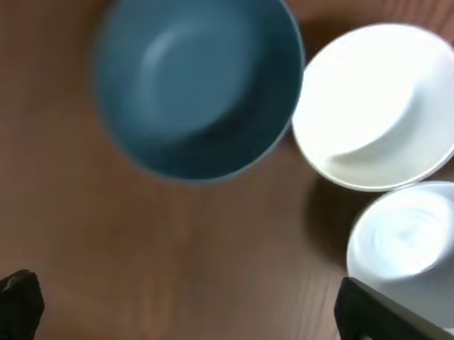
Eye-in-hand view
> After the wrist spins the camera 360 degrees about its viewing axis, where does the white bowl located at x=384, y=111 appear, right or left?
right
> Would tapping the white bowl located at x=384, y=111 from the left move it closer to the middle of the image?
no
